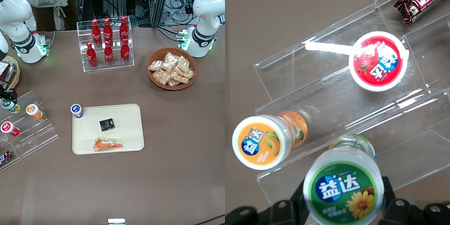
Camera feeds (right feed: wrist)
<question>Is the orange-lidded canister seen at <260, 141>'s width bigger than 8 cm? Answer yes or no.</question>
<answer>no</answer>
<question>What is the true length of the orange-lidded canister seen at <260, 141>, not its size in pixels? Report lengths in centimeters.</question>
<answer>9.3</answer>
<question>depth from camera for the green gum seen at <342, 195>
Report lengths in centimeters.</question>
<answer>12.2</answer>
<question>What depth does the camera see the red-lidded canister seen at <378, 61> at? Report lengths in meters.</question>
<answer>0.177</answer>
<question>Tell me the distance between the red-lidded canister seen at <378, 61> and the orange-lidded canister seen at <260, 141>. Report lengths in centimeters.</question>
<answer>13.8</answer>
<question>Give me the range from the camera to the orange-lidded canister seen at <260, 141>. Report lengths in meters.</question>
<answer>0.187</answer>
